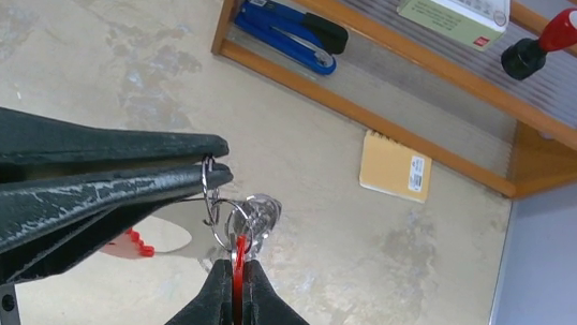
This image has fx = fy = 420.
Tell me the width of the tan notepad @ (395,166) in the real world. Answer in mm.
Around 75 mm across.

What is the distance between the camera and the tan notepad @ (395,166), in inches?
About 23.2 in.

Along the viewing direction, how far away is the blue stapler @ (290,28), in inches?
It's 21.9 in away.

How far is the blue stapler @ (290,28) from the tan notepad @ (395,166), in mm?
Straight line: 237 mm.

